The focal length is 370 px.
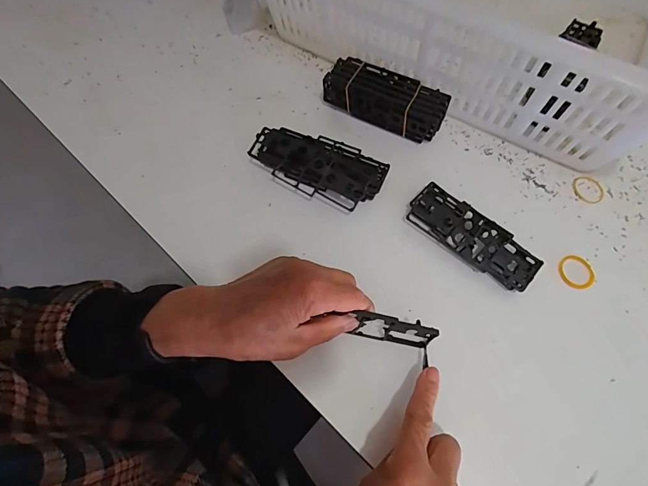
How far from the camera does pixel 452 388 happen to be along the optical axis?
12.12 inches

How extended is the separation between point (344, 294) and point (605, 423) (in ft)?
0.766

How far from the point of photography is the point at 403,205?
1.228 feet

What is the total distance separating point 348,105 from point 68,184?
1.321 feet

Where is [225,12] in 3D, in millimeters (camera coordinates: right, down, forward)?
(-134, -315, 504)

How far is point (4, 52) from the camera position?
0.463m

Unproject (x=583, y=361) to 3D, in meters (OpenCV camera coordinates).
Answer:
(0.218, 0.099, 0.312)

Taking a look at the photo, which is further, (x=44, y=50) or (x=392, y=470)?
(x=44, y=50)

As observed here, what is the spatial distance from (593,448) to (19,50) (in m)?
0.721

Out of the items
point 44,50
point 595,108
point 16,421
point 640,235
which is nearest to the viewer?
point 16,421

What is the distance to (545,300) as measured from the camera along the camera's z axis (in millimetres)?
333

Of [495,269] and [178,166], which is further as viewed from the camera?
[178,166]

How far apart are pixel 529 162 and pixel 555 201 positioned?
0.167 feet

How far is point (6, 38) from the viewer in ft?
1.549

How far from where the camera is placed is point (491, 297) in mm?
335

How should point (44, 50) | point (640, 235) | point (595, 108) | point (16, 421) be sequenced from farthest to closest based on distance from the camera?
point (44, 50) → point (640, 235) → point (595, 108) → point (16, 421)

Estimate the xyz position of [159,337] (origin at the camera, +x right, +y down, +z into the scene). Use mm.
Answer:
(-113, 65, 263)

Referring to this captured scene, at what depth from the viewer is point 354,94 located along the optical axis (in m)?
0.401

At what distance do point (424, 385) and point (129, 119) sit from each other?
413 millimetres

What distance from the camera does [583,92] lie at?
0.305 metres

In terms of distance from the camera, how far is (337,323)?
28.7 centimetres

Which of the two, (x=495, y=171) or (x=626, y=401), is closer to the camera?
(x=626, y=401)

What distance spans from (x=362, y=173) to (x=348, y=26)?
0.167 m
